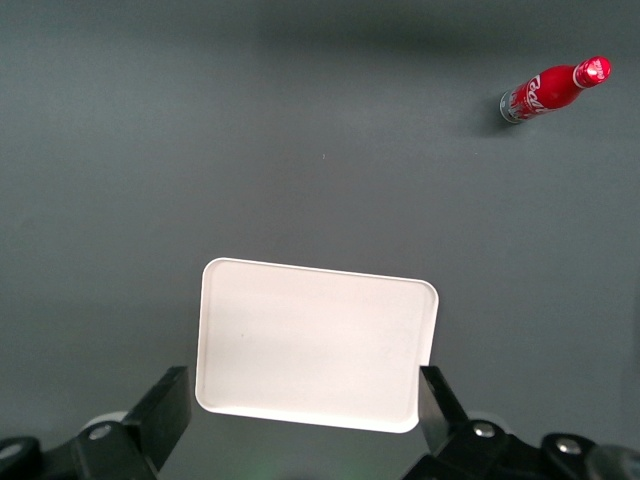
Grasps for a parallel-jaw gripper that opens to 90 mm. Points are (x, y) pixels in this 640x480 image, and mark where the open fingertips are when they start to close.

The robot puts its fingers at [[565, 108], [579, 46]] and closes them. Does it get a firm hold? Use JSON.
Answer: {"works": true}

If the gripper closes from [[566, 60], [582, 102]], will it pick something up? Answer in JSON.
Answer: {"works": true}

